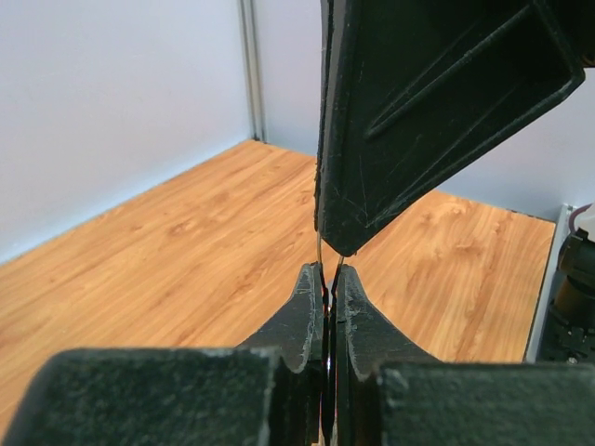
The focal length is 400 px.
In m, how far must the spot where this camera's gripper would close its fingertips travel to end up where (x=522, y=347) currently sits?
0.428

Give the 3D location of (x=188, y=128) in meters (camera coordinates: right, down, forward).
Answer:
(-0.230, -0.201, 0.882)

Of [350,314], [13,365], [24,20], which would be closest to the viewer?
[350,314]

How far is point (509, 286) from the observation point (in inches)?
21.62

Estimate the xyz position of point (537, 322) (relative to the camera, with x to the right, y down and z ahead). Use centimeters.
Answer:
(31.3, 13.0, 49.3)

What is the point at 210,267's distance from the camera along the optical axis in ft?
2.023

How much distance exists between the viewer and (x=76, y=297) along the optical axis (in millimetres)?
574

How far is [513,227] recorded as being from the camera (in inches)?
26.27

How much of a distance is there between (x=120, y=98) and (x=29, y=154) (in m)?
0.175

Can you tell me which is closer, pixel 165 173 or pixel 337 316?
pixel 337 316

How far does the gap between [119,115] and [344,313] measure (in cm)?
76.1

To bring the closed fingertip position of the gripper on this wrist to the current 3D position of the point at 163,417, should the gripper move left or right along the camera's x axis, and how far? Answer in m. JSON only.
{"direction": "left", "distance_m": 0.023}

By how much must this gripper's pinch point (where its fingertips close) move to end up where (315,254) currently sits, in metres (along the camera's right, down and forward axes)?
(0.017, 0.030, 0.482)

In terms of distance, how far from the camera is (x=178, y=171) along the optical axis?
88.0 cm

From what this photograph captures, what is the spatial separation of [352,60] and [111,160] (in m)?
0.755

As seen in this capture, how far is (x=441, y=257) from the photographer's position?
0.609 meters

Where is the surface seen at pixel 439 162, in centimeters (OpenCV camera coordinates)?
(4.0, -1.7, 11.1)

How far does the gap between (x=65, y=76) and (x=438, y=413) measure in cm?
77.1

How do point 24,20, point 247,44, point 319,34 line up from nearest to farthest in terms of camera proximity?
point 24,20 < point 319,34 < point 247,44

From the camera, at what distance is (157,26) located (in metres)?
0.757

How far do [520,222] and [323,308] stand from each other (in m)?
0.698

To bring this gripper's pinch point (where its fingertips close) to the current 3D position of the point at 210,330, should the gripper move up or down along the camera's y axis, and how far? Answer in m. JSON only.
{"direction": "down", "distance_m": 0.116}

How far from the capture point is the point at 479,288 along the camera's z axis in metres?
0.550

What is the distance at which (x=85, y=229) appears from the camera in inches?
27.96

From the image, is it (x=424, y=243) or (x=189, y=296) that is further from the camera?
(x=424, y=243)

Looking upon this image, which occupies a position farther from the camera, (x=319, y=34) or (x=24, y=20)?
(x=319, y=34)

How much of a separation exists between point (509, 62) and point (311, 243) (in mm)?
561
